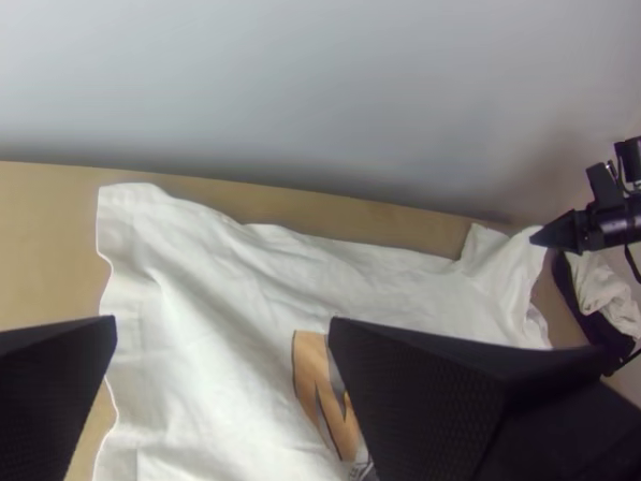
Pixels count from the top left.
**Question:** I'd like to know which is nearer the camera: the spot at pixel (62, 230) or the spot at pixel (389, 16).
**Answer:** The spot at pixel (62, 230)

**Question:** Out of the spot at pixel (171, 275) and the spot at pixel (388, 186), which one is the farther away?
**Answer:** The spot at pixel (388, 186)

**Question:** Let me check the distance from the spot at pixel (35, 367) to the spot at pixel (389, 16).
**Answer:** 45.8 cm

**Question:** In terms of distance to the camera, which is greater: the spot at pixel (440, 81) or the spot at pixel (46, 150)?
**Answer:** The spot at pixel (440, 81)

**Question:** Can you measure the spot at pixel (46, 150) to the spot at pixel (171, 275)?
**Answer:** 28.9 cm

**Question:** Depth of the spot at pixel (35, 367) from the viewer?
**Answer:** 5.2 cm

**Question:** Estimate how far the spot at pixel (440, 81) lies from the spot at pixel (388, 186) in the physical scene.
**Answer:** 20.7 cm

